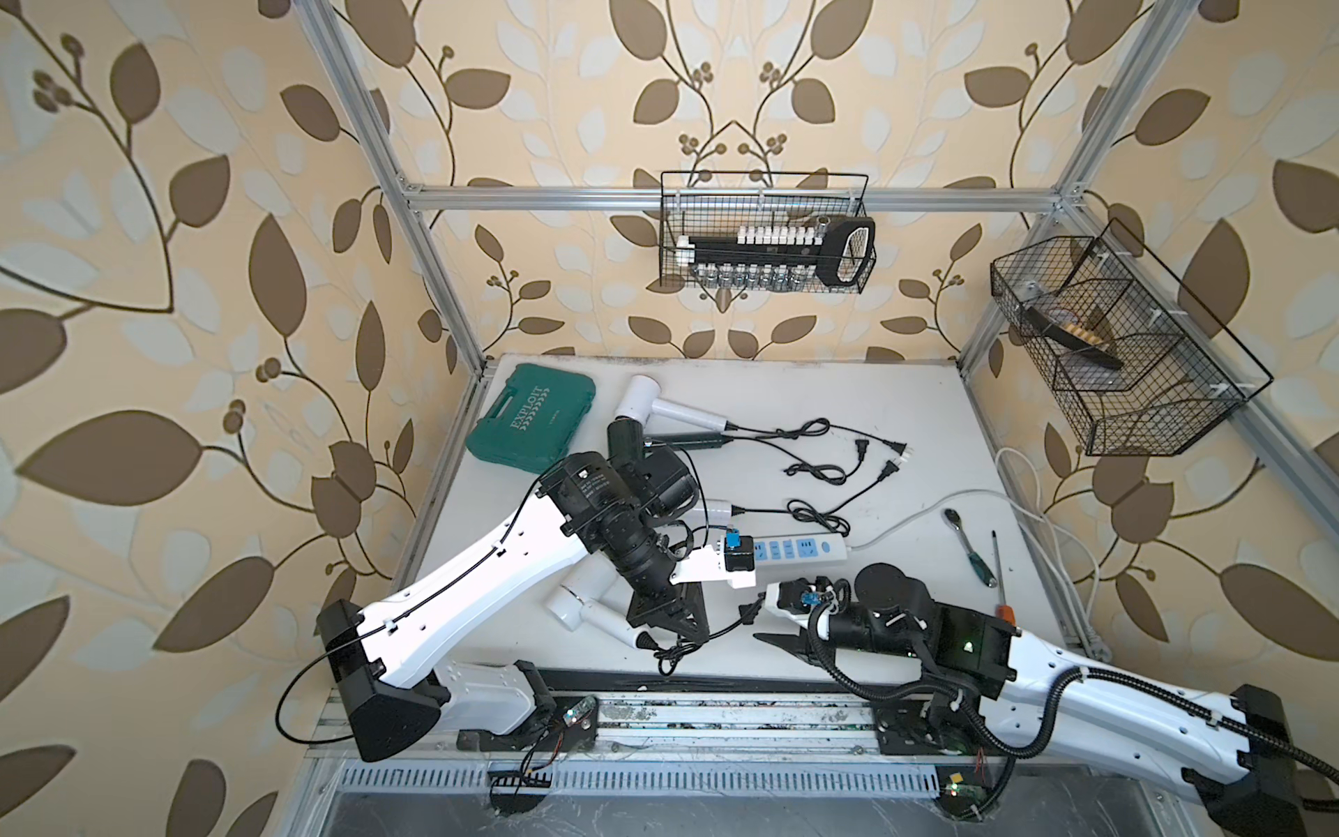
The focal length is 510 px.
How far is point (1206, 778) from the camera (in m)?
0.458
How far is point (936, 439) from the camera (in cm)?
108.2
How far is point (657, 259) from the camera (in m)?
0.841
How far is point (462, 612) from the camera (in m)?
0.411
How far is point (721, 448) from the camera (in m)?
1.064
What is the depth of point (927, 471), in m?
1.035
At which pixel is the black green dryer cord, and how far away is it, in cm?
(826, 473), 103.2 cm
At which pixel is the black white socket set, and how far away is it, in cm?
(835, 250), 84.8 cm
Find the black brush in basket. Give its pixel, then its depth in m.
(1095, 350), 0.761 m
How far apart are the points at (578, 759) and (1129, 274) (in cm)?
107.0
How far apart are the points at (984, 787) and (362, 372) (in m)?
1.125
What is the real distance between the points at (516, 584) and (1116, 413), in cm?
69.5
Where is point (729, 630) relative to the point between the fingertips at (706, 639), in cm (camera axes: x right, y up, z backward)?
2.8, 0.8, -0.7
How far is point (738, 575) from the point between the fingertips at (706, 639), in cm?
11.1
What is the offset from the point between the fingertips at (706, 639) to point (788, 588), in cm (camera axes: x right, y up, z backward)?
9.4, 6.3, 0.9
